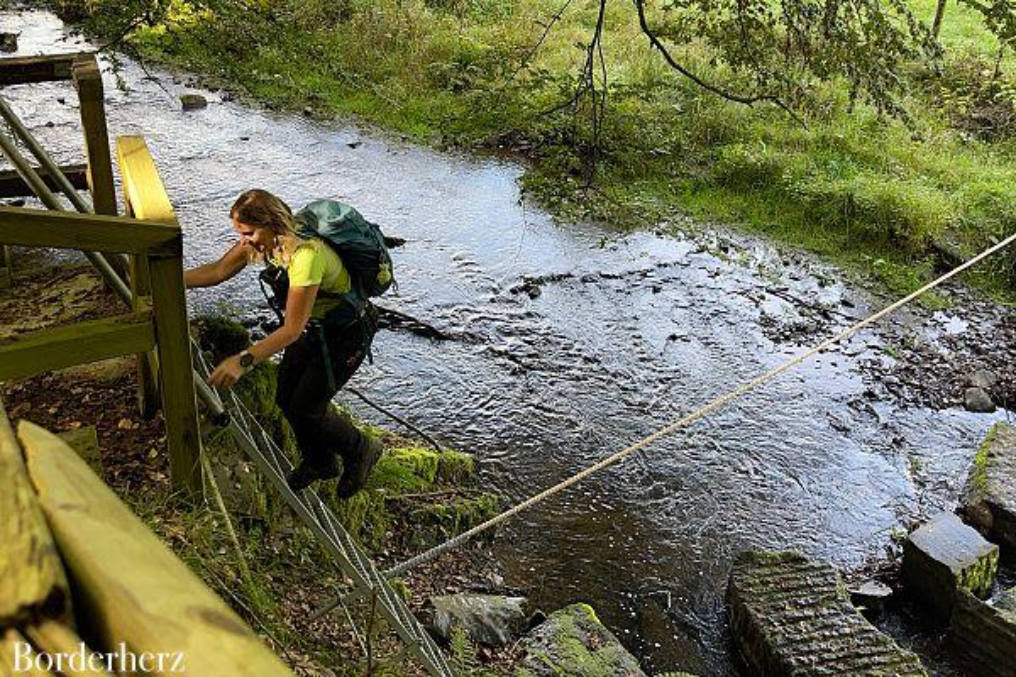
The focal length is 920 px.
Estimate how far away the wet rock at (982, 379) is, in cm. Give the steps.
Edge pixels: (967, 376), (996, 383)
Physical span ≈ 28.7 cm
Span in pixels = √((996 − 967)² + (383 − 376)²) = 30 px
Depth = focal length × physical span ÷ span in pixels = 920 × 28.7 ÷ 30 = 880.1 cm
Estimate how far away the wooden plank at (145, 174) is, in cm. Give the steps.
Edge pixels: (132, 134), (151, 220)
Physical span ≈ 32.6 cm
Span in pixels = √((151 − 132)² + (220 − 134)²) = 88 px
Depth = focal length × physical span ÷ span in pixels = 920 × 32.6 ÷ 88 = 340.8 cm
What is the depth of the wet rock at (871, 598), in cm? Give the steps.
Edge pixels: (850, 590), (884, 610)
Physical span ≈ 26.7 cm
Span in pixels = √((884 − 850)² + (610 − 590)²) = 39 px
Depth = focal length × physical span ÷ span in pixels = 920 × 26.7 ÷ 39 = 629.8 cm
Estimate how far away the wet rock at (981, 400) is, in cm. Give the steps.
Edge pixels: (963, 403), (995, 403)
Physical span ≈ 30.3 cm
Span in pixels = 995 − 963 = 32 px
Depth = focal length × physical span ÷ span in pixels = 920 × 30.3 ÷ 32 = 871.1 cm
